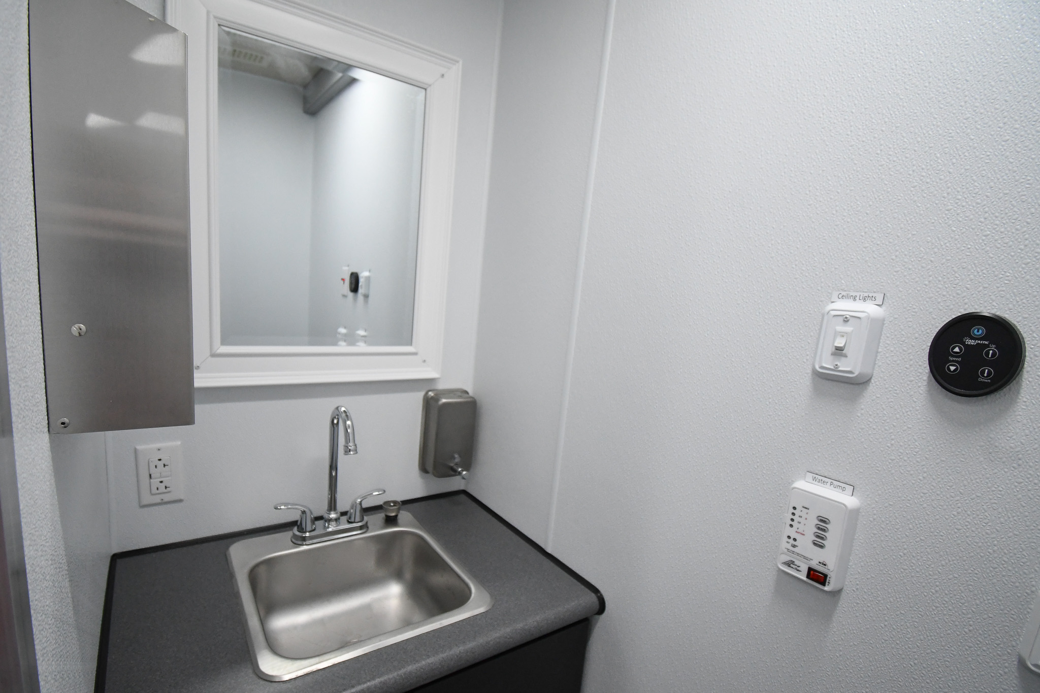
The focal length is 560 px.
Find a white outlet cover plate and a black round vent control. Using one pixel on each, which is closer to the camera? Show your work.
White outlet cover plate: pixel (174, 475), depth ~ 101.7 cm
Black round vent control: pixel (977, 354), depth ~ 59.7 cm
Depths: 59.7 < 101.7
Answer: black round vent control
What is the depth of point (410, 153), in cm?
123.0
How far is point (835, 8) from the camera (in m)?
0.699
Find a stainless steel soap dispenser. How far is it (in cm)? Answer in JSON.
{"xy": [447, 432], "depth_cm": 125.2}
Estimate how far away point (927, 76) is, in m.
0.632
